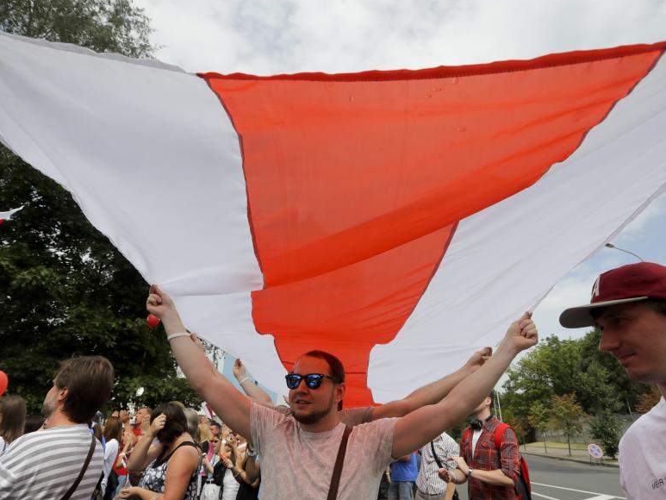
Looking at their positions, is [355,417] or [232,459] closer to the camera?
[355,417]

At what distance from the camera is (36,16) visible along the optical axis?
1483 centimetres

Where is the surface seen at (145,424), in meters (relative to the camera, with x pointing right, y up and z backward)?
(-2.66, -2.48, -6.83)

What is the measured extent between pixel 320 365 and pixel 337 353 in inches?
45.9

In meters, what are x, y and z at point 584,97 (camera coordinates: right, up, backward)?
(1.08, 0.66, -1.97)

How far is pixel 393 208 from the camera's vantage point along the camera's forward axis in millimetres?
2333

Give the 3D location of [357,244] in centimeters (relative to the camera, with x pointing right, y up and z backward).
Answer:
(13, 3, -251)

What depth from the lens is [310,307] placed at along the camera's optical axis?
304 centimetres

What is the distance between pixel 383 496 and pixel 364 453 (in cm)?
686

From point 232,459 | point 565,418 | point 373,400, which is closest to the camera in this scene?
point 373,400

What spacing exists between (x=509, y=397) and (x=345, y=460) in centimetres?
8071

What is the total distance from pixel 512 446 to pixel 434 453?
1425mm

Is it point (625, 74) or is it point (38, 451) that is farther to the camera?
point (38, 451)

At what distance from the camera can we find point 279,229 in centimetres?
247

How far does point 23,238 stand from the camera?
1638 centimetres

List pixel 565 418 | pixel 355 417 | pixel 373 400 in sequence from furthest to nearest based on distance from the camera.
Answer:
pixel 565 418 → pixel 373 400 → pixel 355 417

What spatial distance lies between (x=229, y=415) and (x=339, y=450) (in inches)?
22.1

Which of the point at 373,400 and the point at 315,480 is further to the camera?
the point at 373,400

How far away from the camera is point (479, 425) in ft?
15.2

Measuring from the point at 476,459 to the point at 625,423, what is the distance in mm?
37978

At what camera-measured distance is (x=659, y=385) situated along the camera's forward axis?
1.76 metres

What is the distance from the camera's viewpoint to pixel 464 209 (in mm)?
2427

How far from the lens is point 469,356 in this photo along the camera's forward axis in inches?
128
